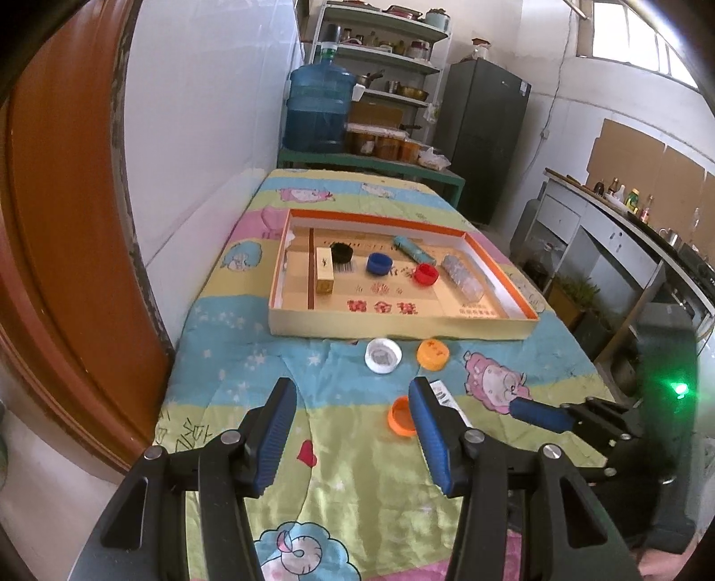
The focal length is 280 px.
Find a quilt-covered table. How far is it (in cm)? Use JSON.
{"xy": [340, 469], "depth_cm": 15.8}
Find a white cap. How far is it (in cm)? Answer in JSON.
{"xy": [383, 355], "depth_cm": 23.7}
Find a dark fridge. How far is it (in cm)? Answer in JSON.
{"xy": [487, 134], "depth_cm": 163.3}
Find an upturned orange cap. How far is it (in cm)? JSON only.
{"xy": [400, 417], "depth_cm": 19.1}
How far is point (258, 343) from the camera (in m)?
0.225
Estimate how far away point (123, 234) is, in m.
0.126
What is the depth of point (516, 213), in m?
1.975
